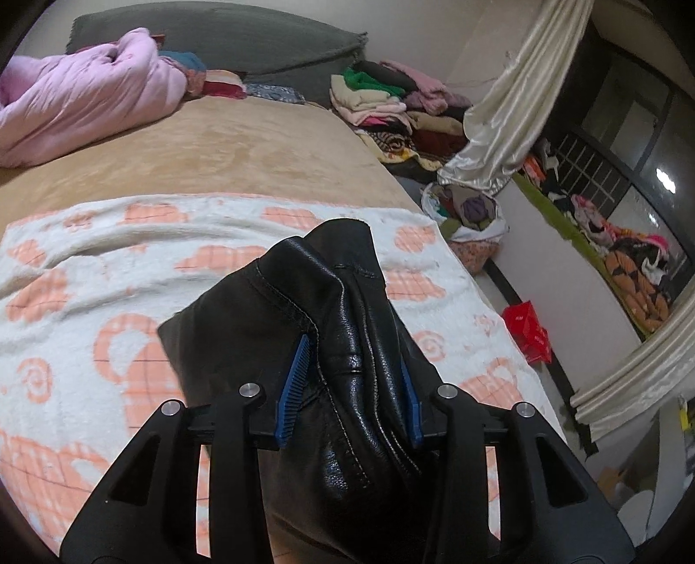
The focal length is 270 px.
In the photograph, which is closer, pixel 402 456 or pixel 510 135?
pixel 402 456

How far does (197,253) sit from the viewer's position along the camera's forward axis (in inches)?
13.58

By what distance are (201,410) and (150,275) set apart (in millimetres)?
307

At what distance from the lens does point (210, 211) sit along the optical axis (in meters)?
0.41

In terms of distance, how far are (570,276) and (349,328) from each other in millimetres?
1707

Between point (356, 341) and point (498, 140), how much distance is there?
5.930 feet

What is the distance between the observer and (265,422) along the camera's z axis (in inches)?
2.50

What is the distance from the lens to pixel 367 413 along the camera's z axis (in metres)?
0.08

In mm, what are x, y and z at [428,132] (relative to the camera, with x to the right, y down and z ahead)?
(497, -890, 1403)

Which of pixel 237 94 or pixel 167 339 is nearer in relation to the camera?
pixel 167 339

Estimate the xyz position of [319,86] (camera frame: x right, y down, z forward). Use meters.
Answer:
(-0.182, -1.264, 1.435)

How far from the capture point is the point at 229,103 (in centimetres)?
97.8

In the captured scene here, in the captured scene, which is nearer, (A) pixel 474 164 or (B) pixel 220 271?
(B) pixel 220 271

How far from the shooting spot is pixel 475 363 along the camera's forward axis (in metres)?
0.40

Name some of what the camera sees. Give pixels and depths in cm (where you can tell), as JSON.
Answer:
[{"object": "black leather garment", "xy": [347, 303], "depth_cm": 10.9}, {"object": "cream curtain", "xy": [512, 95], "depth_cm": 120.0}, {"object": "pink quilt", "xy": [87, 95]}, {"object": "red bag", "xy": [528, 330], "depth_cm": 120.3}, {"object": "grey headboard cushion", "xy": [217, 40]}]

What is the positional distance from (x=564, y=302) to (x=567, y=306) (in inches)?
1.26

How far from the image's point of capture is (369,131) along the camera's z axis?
4.357ft

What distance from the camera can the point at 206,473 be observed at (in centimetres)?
16.9
